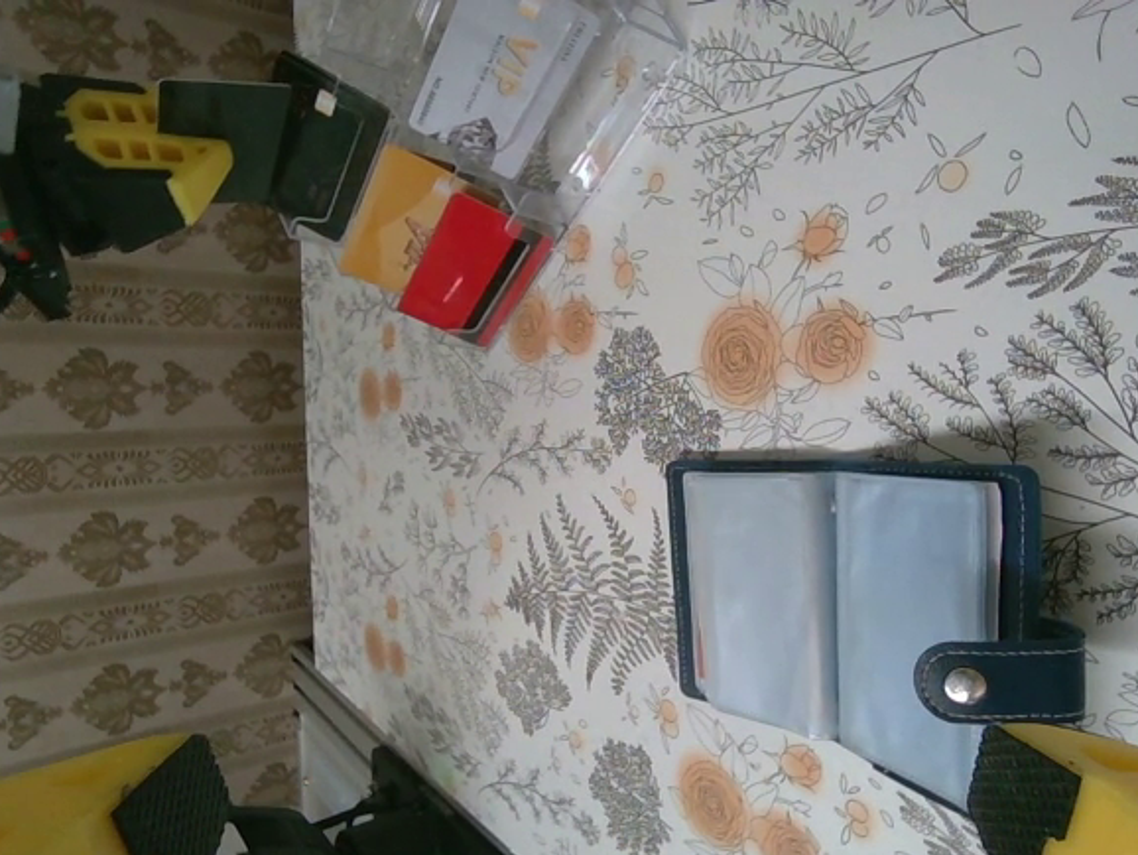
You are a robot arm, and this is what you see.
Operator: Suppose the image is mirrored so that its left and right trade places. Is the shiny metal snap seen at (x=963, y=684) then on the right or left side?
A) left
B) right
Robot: A
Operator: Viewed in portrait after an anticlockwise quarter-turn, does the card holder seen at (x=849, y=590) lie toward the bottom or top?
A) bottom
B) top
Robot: B
